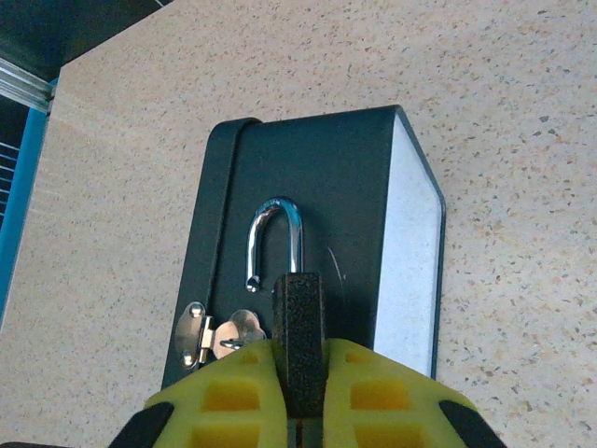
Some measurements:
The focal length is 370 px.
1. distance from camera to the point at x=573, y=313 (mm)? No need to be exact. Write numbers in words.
one hundred seventy-seven millimetres
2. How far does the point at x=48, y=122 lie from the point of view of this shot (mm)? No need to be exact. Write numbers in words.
five hundred forty-three millimetres
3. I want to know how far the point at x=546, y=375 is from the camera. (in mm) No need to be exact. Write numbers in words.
one hundred seventy-six millimetres
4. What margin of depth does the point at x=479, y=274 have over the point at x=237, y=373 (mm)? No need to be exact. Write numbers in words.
one hundred twenty-seven millimetres
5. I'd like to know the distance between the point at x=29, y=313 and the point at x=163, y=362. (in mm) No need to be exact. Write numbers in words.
two hundred fifty-four millimetres
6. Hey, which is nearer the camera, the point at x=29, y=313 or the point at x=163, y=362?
the point at x=163, y=362
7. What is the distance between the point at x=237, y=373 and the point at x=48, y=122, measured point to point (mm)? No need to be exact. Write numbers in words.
six hundred twenty-four millimetres
